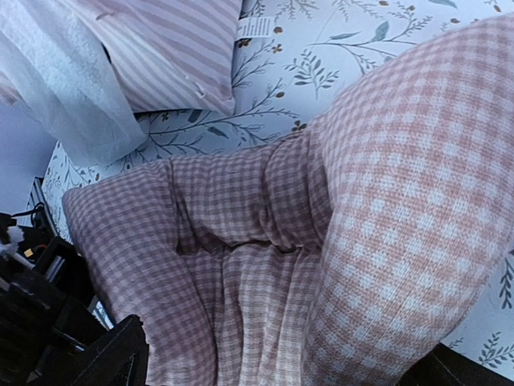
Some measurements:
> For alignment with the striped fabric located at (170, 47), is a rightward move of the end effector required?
no
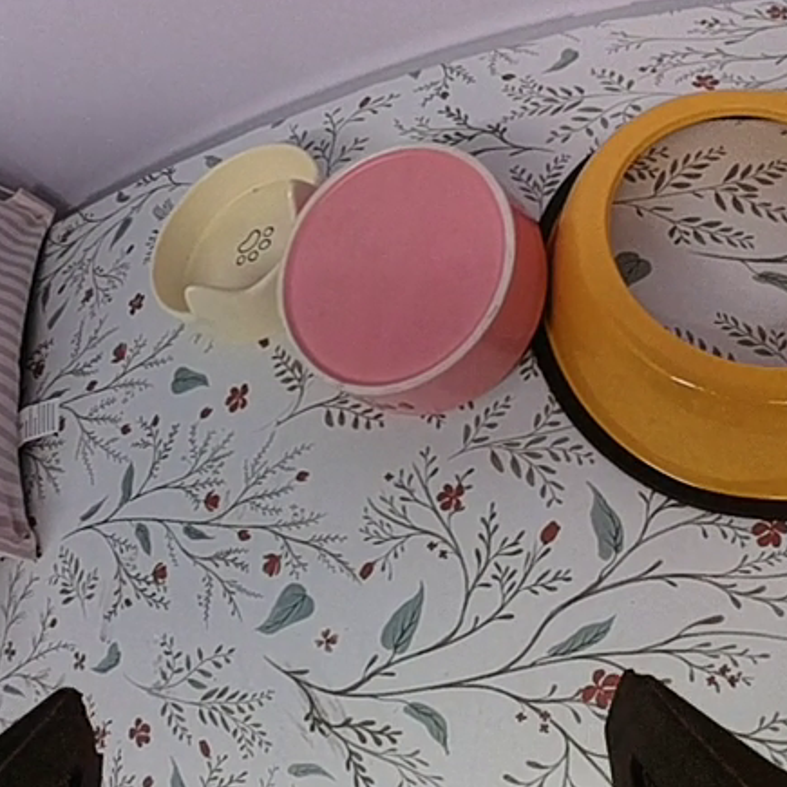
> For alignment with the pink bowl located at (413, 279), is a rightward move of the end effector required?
yes
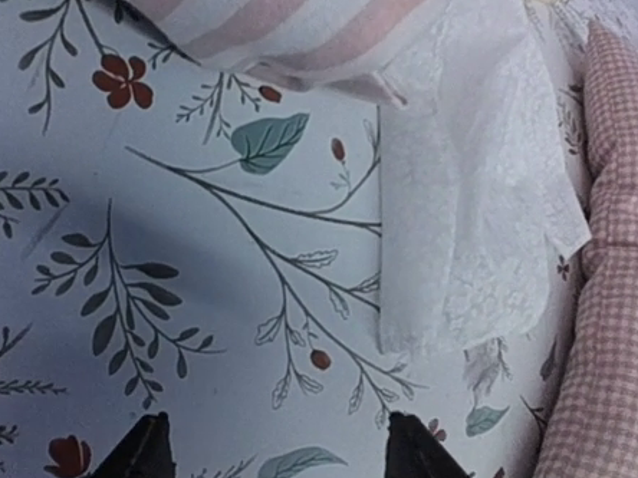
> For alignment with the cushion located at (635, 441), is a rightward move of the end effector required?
yes
